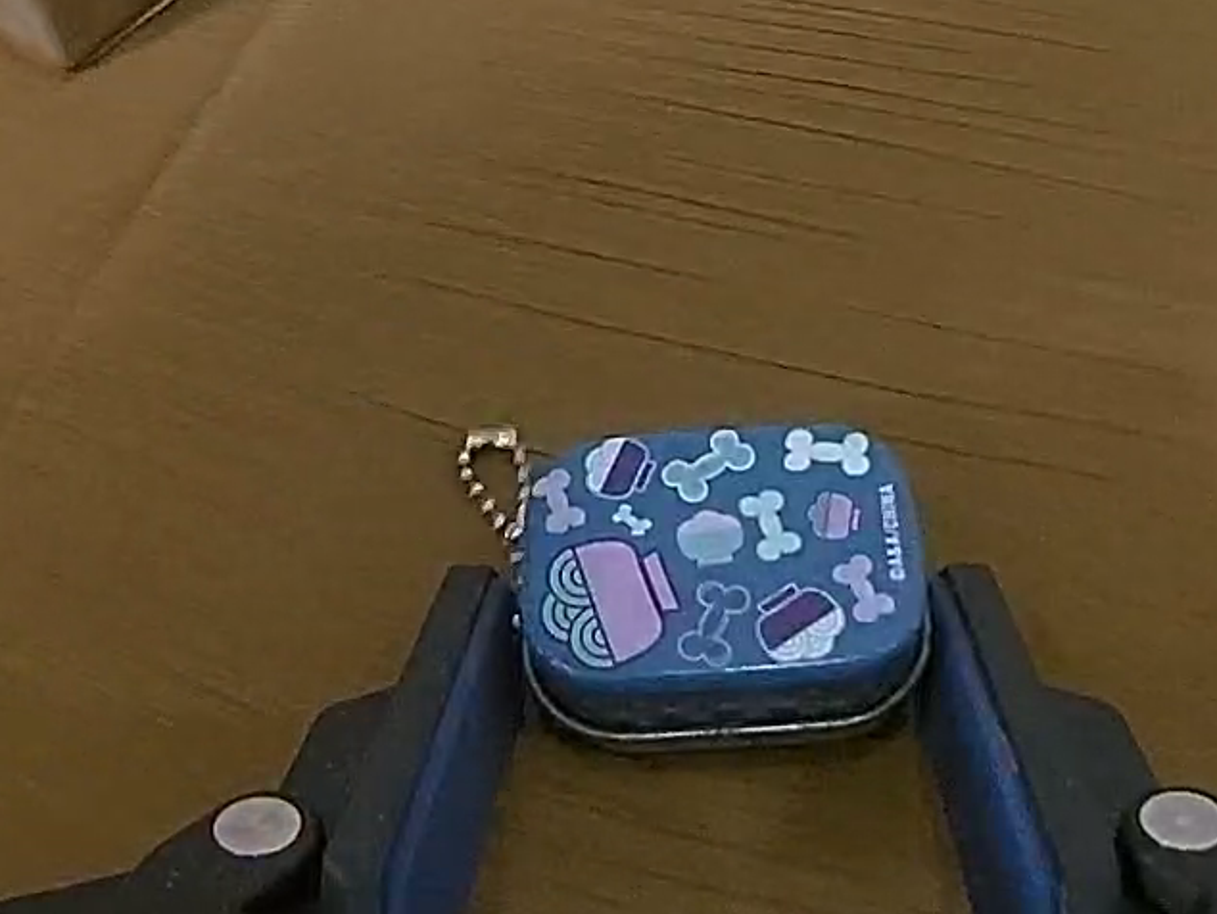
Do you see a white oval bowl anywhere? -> no
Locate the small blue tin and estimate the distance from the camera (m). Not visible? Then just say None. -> (x=728, y=580), 0.10 metres
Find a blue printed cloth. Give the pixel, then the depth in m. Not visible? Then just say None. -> None
